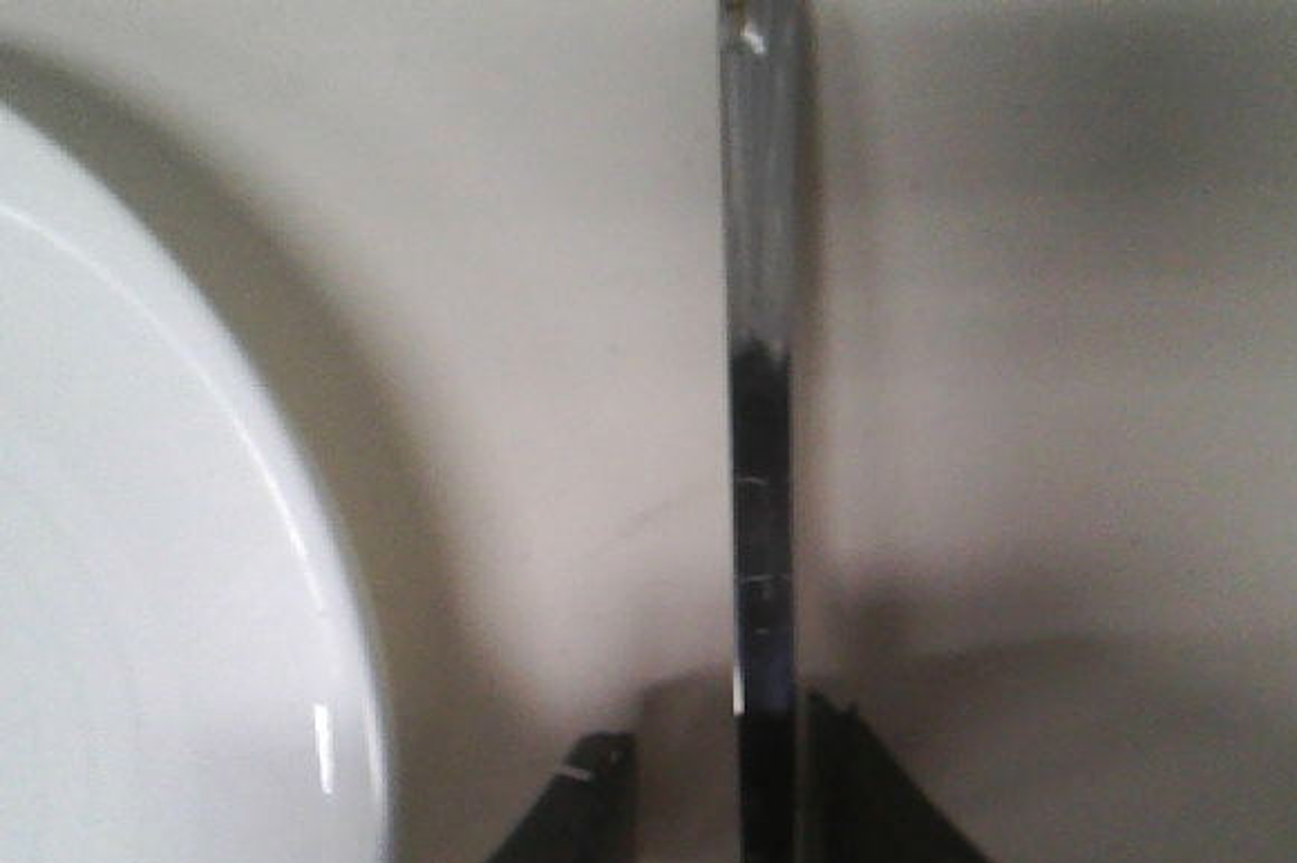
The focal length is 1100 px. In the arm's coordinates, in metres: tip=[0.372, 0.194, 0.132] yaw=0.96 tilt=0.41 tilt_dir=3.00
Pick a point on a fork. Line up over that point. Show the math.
Fork: at (761, 448)
Where the gripper would land: (753, 789)
Error right in the picture ~ 0.003 m
Error up in the picture ~ 0.039 m
Picture right, in the arm's axes = (cos(yaw), sin(yaw)) = (cos(0.96), sin(0.96)) = (0.574, 0.819)
Picture up, in the arm's axes = (-sin(yaw), cos(yaw)) = (-0.819, 0.574)
Move = error right * picture right + error up * picture up = 0.003 * (0.574, 0.819) + 0.039 * (-0.819, 0.574) = (-0.030, 0.025) m
Goal = tip + move = (0.372, 0.194) + (-0.030, 0.025) = (0.342, 0.219) m
Length of the move = sqrt((-0.030)**2 + 0.025**2) = 0.039 m
Lined up to begin with (within 0.02 m)? 0.039 >= 0.02, so no
